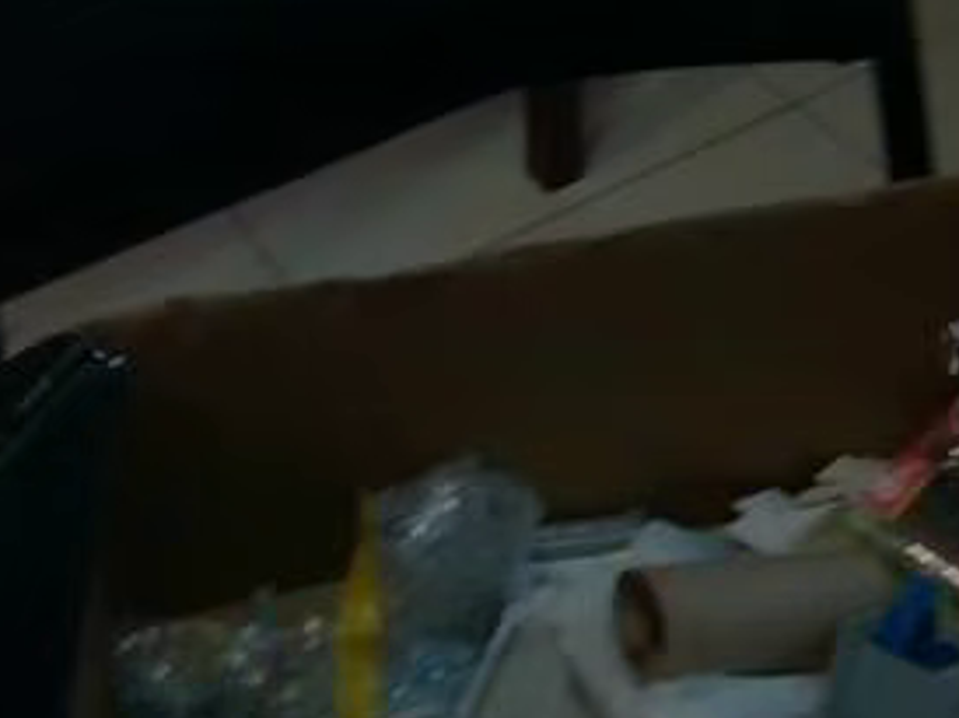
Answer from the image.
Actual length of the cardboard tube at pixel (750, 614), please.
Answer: 9.2 centimeters
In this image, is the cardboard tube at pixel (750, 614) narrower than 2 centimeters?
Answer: no
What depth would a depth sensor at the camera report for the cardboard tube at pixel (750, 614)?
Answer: 50.2 centimeters
